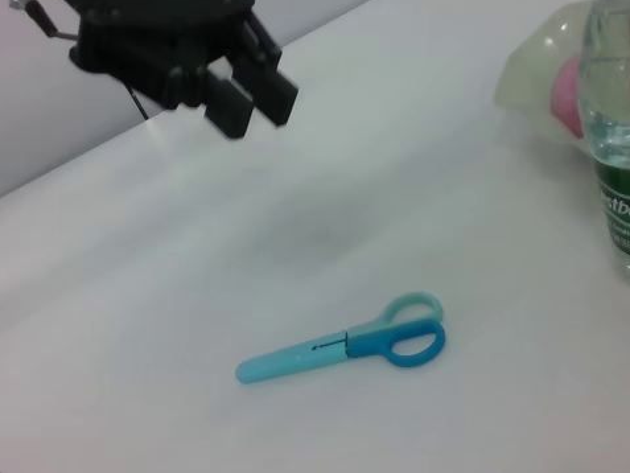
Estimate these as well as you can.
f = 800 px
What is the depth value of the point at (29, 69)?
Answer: around 783 mm
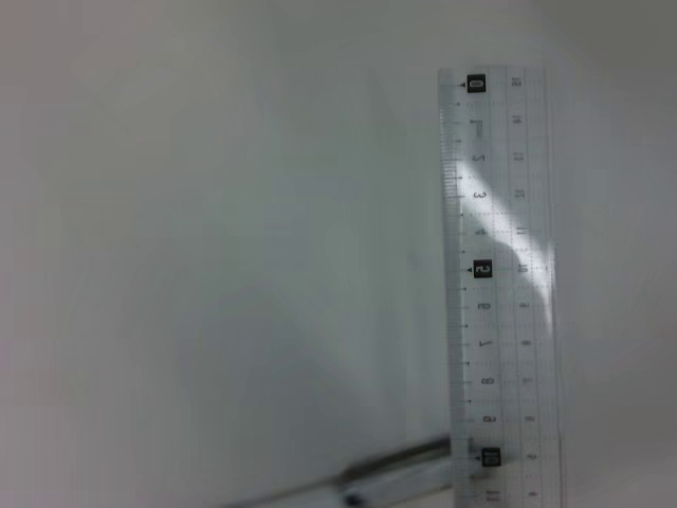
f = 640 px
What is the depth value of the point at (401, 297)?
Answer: around 221 mm
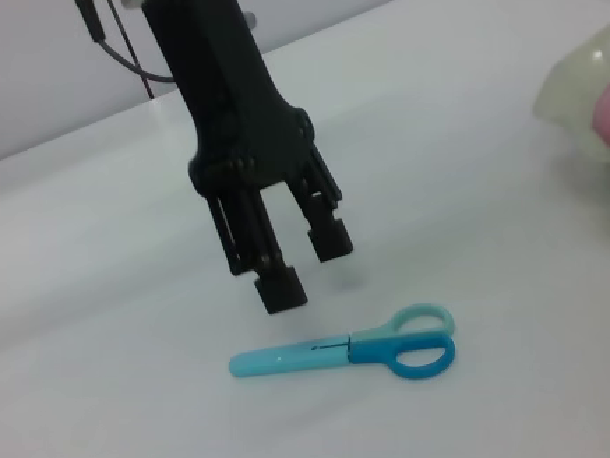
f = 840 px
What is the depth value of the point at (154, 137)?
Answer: around 774 mm
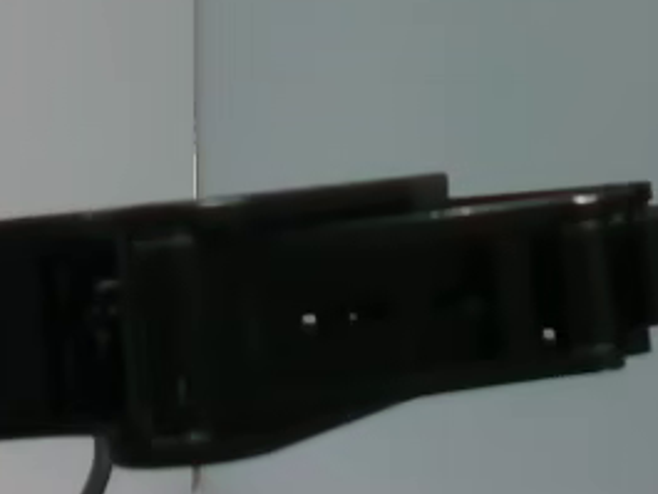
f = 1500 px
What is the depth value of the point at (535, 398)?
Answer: around 632 mm
